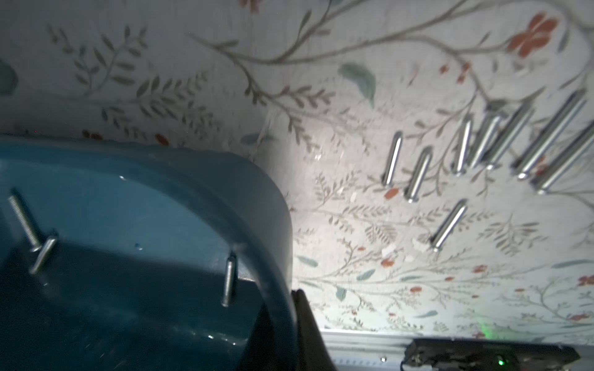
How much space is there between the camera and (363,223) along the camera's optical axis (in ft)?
0.545

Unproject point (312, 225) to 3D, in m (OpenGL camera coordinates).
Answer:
(0.019, -0.034, -0.172)

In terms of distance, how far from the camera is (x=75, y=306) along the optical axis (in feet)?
0.532

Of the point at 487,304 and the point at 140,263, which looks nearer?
the point at 140,263

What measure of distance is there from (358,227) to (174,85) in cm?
15.5

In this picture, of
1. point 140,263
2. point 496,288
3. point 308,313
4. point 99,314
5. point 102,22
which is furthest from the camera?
point 496,288

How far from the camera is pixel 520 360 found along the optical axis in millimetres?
273

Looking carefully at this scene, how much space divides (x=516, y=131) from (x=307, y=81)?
0.116m

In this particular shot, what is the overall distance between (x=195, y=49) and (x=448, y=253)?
23.3 centimetres

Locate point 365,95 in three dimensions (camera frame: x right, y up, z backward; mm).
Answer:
(41, 43, -112)

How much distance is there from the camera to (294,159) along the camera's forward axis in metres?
0.136

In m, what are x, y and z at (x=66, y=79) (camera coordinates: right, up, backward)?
(-0.121, 0.052, -0.113)

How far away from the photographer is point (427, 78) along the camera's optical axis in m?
0.105

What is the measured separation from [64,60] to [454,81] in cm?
20.1

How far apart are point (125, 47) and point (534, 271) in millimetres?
342

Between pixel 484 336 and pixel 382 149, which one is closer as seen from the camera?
pixel 382 149

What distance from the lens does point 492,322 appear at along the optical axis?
24.7 cm

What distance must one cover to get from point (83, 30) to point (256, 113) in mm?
89

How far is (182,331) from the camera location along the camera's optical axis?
0.508 feet

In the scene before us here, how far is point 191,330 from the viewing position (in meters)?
0.154

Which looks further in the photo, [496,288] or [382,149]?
[496,288]

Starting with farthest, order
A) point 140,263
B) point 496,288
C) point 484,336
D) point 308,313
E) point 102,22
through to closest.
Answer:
point 484,336 → point 496,288 → point 140,263 → point 102,22 → point 308,313

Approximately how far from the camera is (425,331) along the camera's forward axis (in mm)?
271
